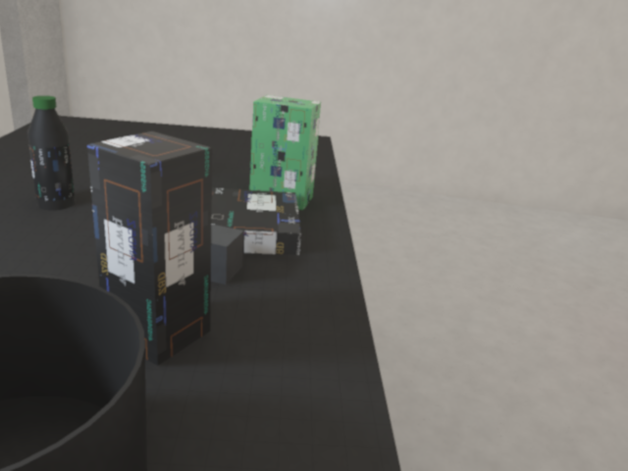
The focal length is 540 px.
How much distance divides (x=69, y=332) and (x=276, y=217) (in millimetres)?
384

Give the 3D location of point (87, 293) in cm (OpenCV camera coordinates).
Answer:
(-16.8, 4.3, 39.8)

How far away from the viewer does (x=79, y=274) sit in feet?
2.078

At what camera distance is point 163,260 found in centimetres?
46.1

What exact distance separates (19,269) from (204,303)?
0.858 ft

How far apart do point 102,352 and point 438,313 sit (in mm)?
1510

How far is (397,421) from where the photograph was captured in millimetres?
1324

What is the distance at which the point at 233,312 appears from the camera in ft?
1.932

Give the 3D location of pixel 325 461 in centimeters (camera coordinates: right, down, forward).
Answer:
(0.8, 17.3, 41.3)

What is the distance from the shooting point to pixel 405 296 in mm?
1882

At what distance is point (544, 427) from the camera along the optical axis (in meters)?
1.354

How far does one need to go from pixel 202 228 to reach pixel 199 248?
20 millimetres

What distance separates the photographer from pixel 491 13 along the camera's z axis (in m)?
2.524

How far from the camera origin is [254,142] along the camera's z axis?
85.4cm

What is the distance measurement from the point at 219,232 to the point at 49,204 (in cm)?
30.7

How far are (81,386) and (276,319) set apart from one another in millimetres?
212

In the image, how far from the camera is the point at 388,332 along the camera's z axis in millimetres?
1673

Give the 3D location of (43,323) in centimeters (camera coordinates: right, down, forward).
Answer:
(-21.0, 6.8, 41.6)
